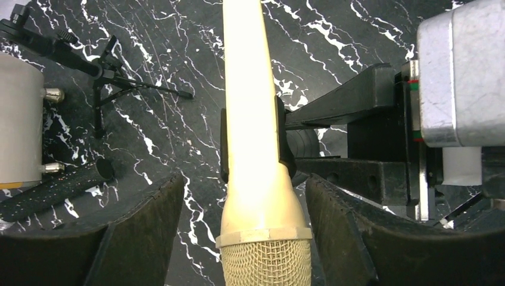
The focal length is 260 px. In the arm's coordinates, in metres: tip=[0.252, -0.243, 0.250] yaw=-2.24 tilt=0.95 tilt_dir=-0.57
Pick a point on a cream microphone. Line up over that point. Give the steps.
Cream microphone: pixel (264, 241)
Where the gripper would land: (243, 176)
Error right in the image ≈ 0.015 m
Error up in the image ≈ -0.025 m
Image right, in the arm's axes = (cos(yaw), sin(yaw)) = (cos(-2.24), sin(-2.24)) = (-0.620, -0.784)
Image up, in the arm's axes = (-sin(yaw), cos(yaw)) = (0.784, -0.620)
Move = error right × image right + error up × image up = 0.015 × (-0.620, -0.784) + (-0.025) × (0.784, -0.620) = (-0.029, 0.004) m
Goal = tip + move = (0.252, -0.243) + (-0.029, 0.004) = (0.223, -0.239) m
Distance to move = √((-0.029)² + 0.004²) = 0.029 m
Lined up to begin with (within 0.02 m)? 0.029 ≥ 0.02, so no
